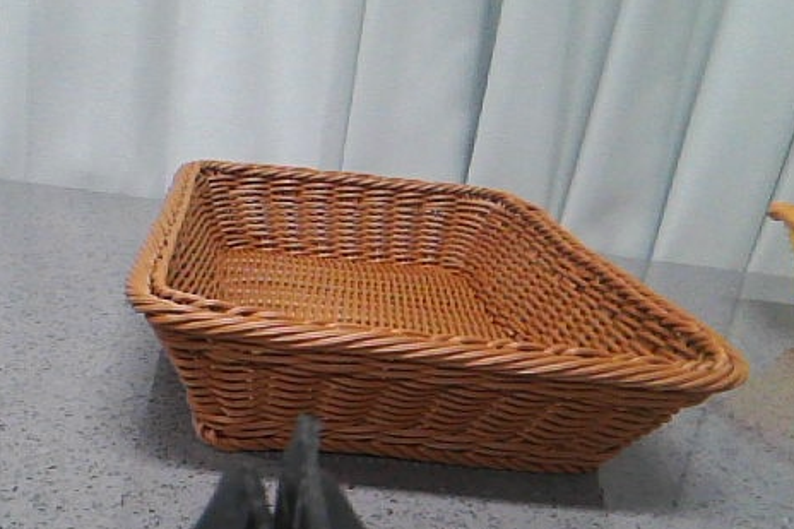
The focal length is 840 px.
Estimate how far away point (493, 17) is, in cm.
72.7
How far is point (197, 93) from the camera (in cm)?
75.0
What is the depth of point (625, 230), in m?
0.80
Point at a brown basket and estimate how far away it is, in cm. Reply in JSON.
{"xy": [421, 317], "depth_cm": 50.3}
